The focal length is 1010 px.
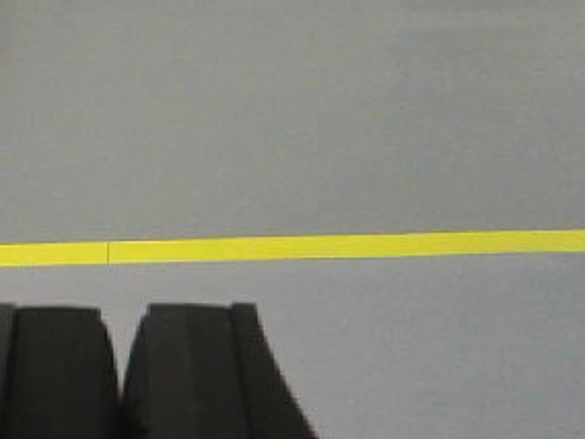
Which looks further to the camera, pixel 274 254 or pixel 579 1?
pixel 579 1

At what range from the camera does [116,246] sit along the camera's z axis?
5.162 ft

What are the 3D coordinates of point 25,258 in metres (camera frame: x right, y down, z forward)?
(-0.403, 0.063, 1.535)

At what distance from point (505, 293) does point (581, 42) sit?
2.814 feet

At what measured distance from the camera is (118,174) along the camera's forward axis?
1.728 metres

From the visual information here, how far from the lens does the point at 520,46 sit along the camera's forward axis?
2171mm

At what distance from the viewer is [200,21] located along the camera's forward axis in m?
2.216

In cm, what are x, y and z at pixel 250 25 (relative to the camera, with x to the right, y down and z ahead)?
(-8.8, -42.0, 221.4)

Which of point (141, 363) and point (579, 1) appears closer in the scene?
point (141, 363)

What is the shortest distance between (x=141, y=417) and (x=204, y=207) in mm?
1577

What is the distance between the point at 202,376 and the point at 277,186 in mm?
1622

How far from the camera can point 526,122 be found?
192.9 centimetres

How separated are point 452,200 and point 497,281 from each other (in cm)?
20.2

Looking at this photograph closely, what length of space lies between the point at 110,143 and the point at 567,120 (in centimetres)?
82.2

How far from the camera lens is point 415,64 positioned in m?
2.086

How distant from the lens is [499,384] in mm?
1394

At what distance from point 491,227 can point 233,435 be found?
1.601 m

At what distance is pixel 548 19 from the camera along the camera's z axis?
2.276 metres

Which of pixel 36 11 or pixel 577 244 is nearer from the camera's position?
pixel 577 244

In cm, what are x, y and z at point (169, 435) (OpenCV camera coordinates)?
(-1.1, 1.9, 9.4)

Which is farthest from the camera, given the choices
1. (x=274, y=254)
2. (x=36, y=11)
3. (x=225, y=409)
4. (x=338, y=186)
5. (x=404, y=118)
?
(x=36, y=11)

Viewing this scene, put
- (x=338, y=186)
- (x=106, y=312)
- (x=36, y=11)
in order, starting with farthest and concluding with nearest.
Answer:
(x=36, y=11) → (x=338, y=186) → (x=106, y=312)

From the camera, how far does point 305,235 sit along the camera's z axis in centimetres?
162.1
